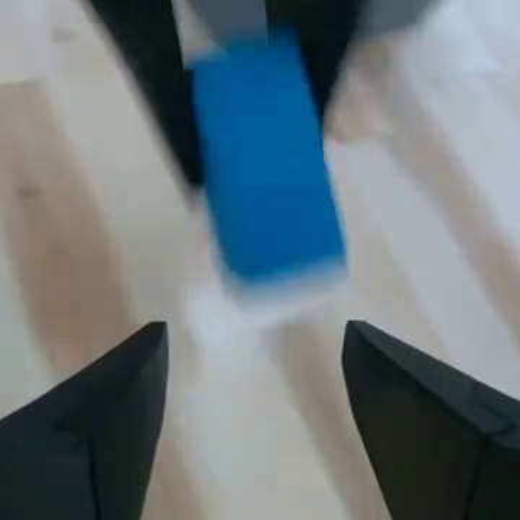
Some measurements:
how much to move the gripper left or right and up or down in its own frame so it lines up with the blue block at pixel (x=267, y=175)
0.3 centimetres to the right, 3.4 centimetres up
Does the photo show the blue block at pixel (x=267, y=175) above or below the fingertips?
above
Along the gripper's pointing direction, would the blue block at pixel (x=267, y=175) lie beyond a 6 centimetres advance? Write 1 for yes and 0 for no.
0
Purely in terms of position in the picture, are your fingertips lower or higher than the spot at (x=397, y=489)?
higher
